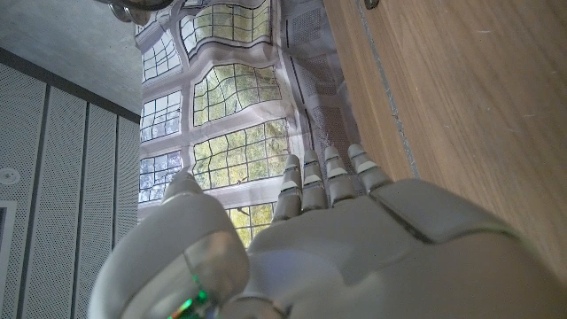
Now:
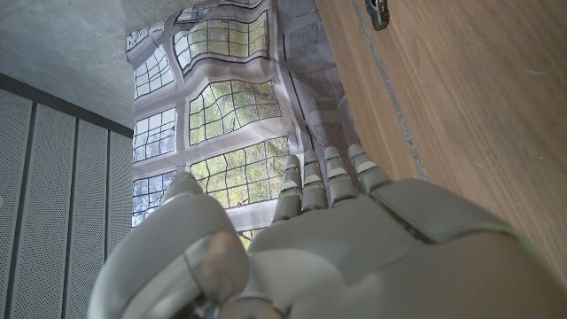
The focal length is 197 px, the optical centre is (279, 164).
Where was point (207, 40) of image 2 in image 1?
[212, 24]
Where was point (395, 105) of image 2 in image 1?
[385, 83]
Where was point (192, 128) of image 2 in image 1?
[196, 110]
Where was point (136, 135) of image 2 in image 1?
[144, 116]
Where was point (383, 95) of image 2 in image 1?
[375, 74]
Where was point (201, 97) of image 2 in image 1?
[205, 80]
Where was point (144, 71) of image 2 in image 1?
[152, 55]
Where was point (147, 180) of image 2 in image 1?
[153, 159]
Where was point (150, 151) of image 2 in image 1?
[156, 132]
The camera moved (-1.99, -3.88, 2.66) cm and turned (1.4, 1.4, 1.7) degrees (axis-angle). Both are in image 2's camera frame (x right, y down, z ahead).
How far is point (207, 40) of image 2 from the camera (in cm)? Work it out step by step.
Same point in image 1: (212, 24)
Lens distortion: small, but non-square pixels can throw off triangulation
Estimated depth ≈ 69.3 cm
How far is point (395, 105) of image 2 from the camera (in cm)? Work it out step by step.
Same point in image 1: (385, 83)
Lens distortion: small, but non-square pixels can throw off triangulation
Estimated depth ≈ 33.4 cm
